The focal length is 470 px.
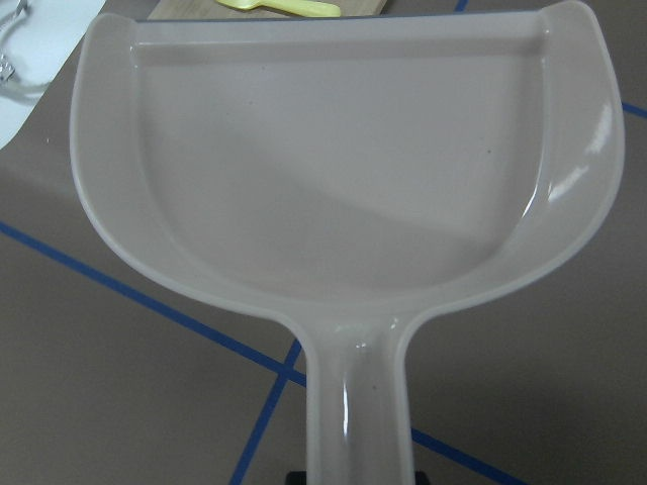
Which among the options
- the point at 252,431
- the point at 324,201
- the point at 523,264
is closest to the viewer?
the point at 523,264

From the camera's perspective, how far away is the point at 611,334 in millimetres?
429

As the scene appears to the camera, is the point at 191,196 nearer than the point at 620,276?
Yes

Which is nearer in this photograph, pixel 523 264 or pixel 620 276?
pixel 523 264

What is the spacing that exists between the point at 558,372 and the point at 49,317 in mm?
494

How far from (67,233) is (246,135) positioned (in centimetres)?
36.2

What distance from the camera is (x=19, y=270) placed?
491 mm

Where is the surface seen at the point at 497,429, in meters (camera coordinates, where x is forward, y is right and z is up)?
(0.414, 0.153, -0.163)

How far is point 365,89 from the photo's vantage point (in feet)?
0.742

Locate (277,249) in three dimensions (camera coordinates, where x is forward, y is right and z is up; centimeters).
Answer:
(20.8, -2.1, -0.2)

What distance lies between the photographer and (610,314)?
1.422 feet

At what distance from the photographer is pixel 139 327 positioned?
1.528ft

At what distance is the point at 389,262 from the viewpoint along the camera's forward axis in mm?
204

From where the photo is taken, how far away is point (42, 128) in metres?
0.533

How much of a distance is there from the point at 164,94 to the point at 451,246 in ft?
0.507

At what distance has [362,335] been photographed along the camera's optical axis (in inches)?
6.32

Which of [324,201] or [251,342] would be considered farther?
[251,342]

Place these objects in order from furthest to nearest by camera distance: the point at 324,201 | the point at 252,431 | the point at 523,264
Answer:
the point at 252,431
the point at 324,201
the point at 523,264

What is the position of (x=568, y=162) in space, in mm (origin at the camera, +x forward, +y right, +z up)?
(210, 109, 37)

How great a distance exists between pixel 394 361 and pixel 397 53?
152 millimetres

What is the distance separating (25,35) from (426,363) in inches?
24.33

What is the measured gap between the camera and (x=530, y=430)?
412 millimetres

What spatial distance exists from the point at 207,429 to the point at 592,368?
1.164ft
